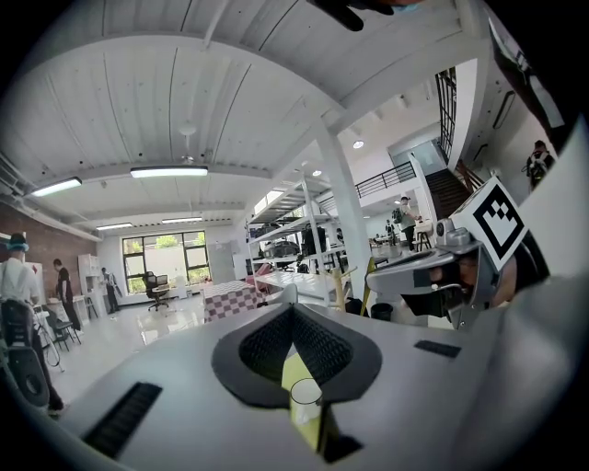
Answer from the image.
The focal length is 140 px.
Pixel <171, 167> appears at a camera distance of 1.49 meters.
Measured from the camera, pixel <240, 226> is 5.65 meters away.
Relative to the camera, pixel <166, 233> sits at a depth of 3.94 meters.
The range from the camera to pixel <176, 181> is 2.30 meters.
